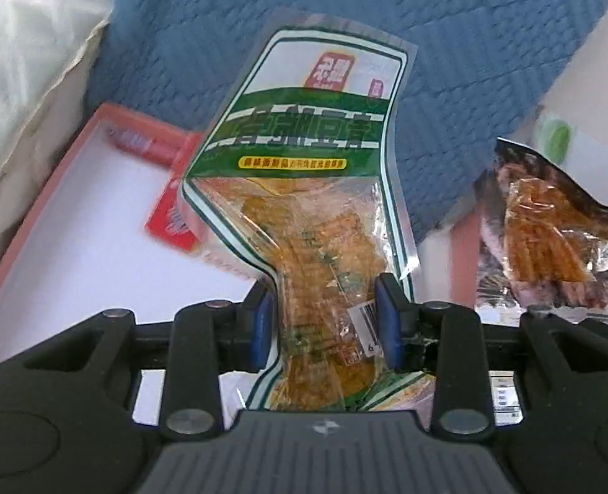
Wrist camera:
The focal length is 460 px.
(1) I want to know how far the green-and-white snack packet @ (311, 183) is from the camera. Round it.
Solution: Estimated at 0.15 m.
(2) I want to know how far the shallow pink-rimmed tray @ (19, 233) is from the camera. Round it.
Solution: Estimated at 0.30 m.
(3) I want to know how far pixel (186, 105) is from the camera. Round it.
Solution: Estimated at 0.38 m.
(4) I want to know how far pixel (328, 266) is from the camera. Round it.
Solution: Estimated at 0.14 m.
